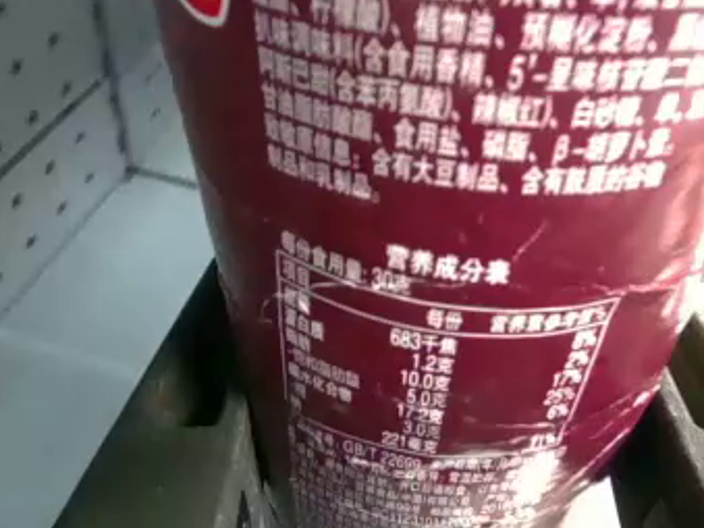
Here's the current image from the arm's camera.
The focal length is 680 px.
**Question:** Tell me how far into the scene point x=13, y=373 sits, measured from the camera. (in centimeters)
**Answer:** 27.1 centimeters

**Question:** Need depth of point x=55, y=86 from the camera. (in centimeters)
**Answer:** 32.8 centimeters

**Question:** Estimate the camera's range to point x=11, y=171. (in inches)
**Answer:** 12.1 inches

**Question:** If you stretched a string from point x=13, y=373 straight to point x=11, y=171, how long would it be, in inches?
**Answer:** 3.7 inches

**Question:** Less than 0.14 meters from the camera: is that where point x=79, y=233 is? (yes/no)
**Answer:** No

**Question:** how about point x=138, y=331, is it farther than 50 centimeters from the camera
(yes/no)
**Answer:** No

